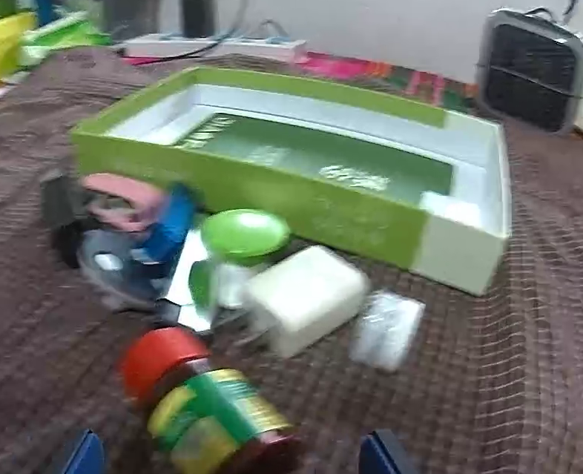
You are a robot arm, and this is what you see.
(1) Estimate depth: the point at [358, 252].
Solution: about 22.0 cm
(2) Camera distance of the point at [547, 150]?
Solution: about 35.5 cm
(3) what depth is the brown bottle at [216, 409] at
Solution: about 10.7 cm
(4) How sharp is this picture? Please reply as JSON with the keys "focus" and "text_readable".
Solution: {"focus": "blurry", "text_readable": false}
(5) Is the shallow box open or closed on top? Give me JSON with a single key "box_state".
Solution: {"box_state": "open"}
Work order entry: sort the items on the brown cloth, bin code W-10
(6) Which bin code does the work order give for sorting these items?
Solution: The work order gives bin code W-10.
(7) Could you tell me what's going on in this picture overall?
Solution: A group of small items, including a bottle, a white plug-like block with prongs and a bright green rounded object, sits on a brown textured cloth. Behind them is a shallow green and white box, and further back there are some cables, a patterned strip of fabric and a dark device near a pale wall.
